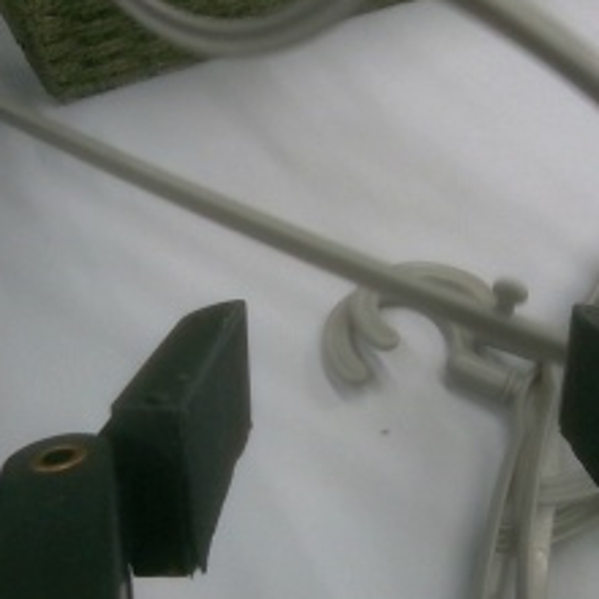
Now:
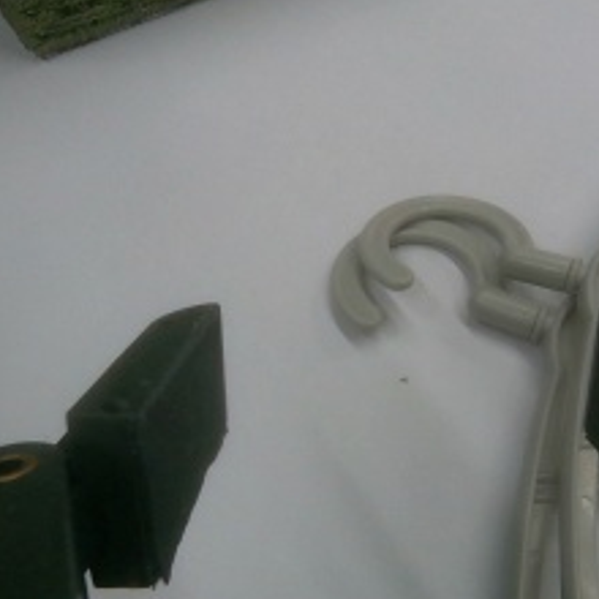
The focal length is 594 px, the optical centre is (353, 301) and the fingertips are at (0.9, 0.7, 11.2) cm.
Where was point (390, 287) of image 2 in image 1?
[377, 346]
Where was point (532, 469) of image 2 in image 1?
[496, 520]
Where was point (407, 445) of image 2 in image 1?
[385, 493]
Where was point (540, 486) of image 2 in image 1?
[501, 536]
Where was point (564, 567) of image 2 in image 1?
out of view
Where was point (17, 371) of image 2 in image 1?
[26, 393]
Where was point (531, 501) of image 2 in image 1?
[493, 549]
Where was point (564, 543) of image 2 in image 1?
[520, 584]
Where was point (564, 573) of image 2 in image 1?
out of view
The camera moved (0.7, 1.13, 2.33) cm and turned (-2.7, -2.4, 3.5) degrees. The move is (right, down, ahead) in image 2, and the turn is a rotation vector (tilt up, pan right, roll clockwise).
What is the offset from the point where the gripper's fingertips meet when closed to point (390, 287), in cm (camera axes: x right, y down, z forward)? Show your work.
Same point in image 1: (377, 346)
Lens distortion: small
With the camera's turn undone = (377, 346) rotated by (2.7, 2.4, -3.5) degrees = (404, 316)
Parallax in y = 316 − 287 = 29 px
Pixels from centre = 316 − 301 = 15 px
Depth = (focal length × move down − pixels from centre × move ahead) ÷ parallax = (594 × 1.13 − 15 × 2.33) ÷ 29 = (671.22 − 34.95) ÷ 29 = 636.27 ÷ 29 = 21.9 cm
Right of the camera = (x − centre x) × depth ÷ focal length = (390 − 353) × 21.9 ÷ 594 = 1.4 cm
Down from the camera = (y − centre y) × depth ÷ focal length = (287 − 301) × 21.9 ÷ 594 = -0.5 cm
From the fingertips = (right, down, depth) − fingertips = (1.4, -0.5, 21.9) − (0.9, 0.7, 11.2) = (0.5, -1.2, 10.7) cm
Between the fingers? no
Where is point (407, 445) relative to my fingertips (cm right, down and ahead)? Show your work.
Same point in image 1: (385, 493)
Lens distortion: small
With the camera's turn undone = (385, 493) rotated by (2.7, 2.4, -3.5) degrees = (420, 460)
Parallax in y = 460 − 445 = 15 px
Pixels from centre = 460 − 301 = 159 px
Depth = (focal length × move down − pixels from centre × move ahead) ÷ parallax = (594 × 1.13 − 159 × 2.33) ÷ 15 = (671.22 − 370.47) ÷ 15 = 300.75 ÷ 15 = 20.1 cm
Right of the camera = (x − centre x) × depth ÷ focal length = (407 − 353) × 20.1 ÷ 594 = 1.8 cm
Down from the camera = (y − centre y) × depth ÷ focal length = (445 − 301) × 20.1 ÷ 594 = 4.9 cm
From the fingertips = (right, down, depth) − fingertips = (1.8, 4.9, 20.1) − (0.9, 0.7, 11.2) = (0.9, 4.2, 8.9) cm
Between the fingers? no
